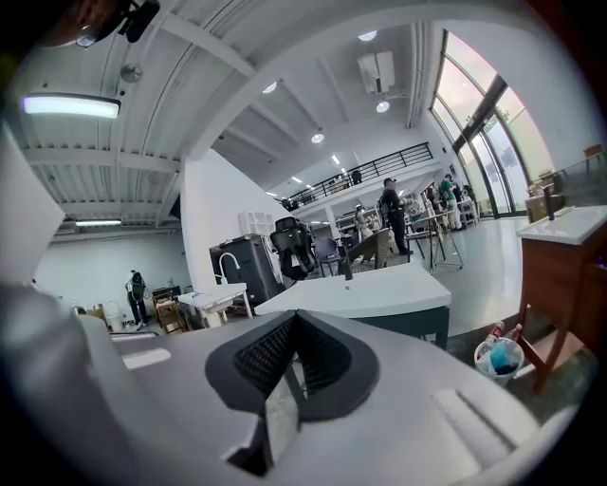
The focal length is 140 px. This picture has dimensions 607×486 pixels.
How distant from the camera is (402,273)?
0.529 m

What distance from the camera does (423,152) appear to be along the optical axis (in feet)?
13.939

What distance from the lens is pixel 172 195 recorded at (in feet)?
7.615

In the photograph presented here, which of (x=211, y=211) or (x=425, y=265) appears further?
(x=211, y=211)

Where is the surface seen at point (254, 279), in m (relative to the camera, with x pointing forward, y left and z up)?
(1.728, 0.570, -0.504)

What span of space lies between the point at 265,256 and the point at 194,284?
3.248 ft

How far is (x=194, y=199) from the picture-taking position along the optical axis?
5.367 ft

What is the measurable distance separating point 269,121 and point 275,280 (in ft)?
20.643

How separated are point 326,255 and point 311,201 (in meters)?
5.190

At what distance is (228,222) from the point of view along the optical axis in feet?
9.812

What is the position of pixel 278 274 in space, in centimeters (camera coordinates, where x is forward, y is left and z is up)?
(213.5, 32.9, -53.7)

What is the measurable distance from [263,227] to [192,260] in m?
2.239

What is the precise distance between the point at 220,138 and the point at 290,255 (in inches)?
238.51

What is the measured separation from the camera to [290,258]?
1931 millimetres

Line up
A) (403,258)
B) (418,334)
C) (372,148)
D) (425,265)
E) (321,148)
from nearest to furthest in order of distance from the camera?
(418,334)
(425,265)
(403,258)
(372,148)
(321,148)

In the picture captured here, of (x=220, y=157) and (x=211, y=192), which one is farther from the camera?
(x=220, y=157)

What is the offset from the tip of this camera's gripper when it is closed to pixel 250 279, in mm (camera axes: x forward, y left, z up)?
(1625, 615, -455)

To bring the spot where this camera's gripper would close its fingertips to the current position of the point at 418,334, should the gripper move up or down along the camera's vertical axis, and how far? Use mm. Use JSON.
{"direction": "down", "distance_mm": 210}

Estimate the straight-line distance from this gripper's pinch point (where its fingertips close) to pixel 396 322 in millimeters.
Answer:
387

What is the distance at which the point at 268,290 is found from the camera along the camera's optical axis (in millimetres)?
1771

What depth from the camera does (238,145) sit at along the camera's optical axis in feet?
18.456

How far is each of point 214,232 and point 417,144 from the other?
7.817 m

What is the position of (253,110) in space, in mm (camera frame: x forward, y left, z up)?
(4246, 1762, 4911)

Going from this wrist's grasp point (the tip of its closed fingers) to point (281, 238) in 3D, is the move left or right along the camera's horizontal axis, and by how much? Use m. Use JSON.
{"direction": "left", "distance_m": 0.248}

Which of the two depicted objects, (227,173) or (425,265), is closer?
(425,265)

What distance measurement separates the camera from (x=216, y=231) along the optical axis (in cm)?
266.5

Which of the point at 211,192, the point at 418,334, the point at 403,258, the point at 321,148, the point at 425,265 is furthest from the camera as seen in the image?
the point at 321,148
